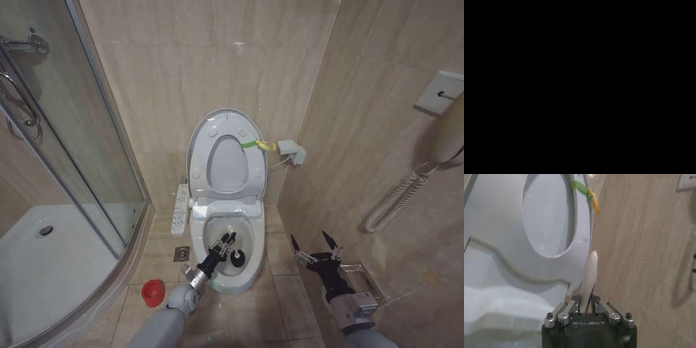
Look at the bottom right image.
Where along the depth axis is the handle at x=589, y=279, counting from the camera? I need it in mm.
194
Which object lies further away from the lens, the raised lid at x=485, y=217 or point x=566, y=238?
point x=566, y=238
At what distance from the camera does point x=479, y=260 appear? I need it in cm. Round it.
29
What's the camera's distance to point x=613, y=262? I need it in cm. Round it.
76
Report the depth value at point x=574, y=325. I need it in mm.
126
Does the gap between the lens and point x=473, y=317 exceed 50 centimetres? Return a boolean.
false
